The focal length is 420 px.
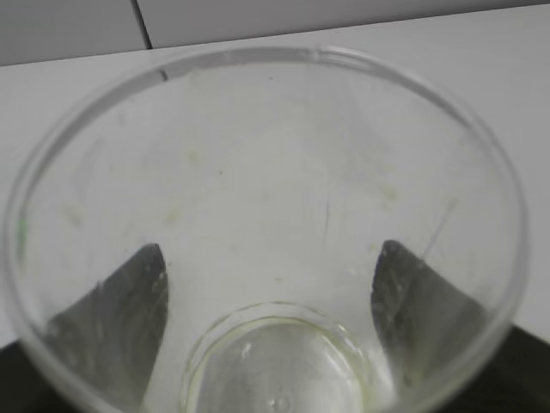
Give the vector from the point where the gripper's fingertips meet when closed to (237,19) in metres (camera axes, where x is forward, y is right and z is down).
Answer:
(0.170, -0.026, -0.143)

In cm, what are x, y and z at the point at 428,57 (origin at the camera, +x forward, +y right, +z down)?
(24.7, 8.8, -7.8)

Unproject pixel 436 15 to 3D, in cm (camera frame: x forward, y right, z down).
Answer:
(29.1, 10.9, -12.0)

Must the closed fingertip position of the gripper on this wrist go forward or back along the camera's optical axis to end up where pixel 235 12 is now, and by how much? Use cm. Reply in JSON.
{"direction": "forward", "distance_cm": 16.6}

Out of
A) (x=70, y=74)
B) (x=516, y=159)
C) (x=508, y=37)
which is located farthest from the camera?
(x=70, y=74)

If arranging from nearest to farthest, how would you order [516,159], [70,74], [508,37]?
[516,159] < [508,37] < [70,74]

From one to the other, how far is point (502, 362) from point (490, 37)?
0.24 meters

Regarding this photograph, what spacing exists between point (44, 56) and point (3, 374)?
30.7cm

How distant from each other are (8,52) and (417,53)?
285 millimetres

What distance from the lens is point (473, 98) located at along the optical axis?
0.21m

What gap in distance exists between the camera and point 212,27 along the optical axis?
295 mm

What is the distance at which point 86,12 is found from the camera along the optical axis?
0.952 feet

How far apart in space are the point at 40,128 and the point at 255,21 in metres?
0.15

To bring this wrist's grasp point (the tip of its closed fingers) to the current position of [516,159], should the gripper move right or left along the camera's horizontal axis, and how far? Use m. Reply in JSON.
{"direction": "right", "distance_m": 0.102}

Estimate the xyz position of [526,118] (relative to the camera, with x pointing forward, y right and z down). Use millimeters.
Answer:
(198, 116, -34)

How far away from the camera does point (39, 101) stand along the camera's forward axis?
25.7cm

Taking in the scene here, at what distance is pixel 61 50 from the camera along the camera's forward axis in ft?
1.01

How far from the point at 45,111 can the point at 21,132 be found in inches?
0.82

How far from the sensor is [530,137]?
188mm

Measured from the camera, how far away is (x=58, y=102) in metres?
0.25

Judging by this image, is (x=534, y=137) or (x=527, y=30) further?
(x=527, y=30)

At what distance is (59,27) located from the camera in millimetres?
299

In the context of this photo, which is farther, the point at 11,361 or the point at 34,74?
the point at 34,74

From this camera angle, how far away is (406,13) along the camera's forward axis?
293 mm

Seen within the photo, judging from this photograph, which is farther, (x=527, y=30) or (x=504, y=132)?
(x=527, y=30)

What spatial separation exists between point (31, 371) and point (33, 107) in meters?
0.23

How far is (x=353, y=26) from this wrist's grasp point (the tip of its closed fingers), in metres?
0.23
